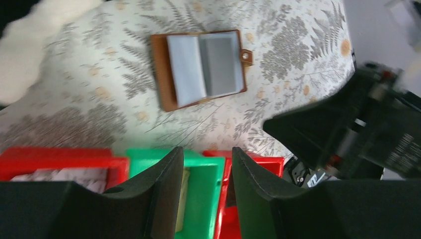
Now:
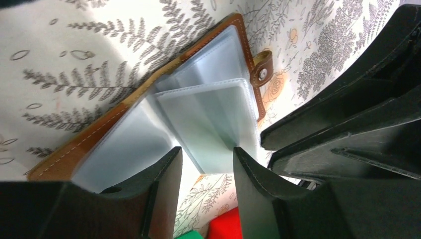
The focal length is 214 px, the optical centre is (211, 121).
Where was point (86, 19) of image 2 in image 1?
[146, 14]
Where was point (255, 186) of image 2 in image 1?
on the gripper
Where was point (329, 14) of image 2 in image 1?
[276, 29]
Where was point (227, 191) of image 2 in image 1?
[215, 131]
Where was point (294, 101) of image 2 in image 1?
[261, 80]
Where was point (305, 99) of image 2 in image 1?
[271, 82]
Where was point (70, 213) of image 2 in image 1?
on the gripper
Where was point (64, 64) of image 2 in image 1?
[137, 28]
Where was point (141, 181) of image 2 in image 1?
on the gripper
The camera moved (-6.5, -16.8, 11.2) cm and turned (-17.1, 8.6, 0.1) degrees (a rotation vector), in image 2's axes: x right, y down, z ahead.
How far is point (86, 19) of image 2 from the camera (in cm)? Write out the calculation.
Match in image 1: (146, 14)
Lens distortion: small
With the camera's turn undone = (146, 14) rotated by (17.1, -8.6, -0.1) degrees = (87, -96)
Shift in y = -96 − 19 = -115 px
Pixels from centre = -96 − 121 = -217 px
Depth = (focal length × move down − pixels from centre × move ahead) ÷ shift = (214 × (-16.8) − (-217) × 11.2) ÷ (-115) = (-3595.2 − (-2430.4)) ÷ (-115) = -1164.8 ÷ (-115) = 10.1 cm
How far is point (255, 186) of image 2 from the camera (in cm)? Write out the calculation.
Match in image 1: it moves with the camera, so can't triangulate
Depth ≈ 7.7 cm
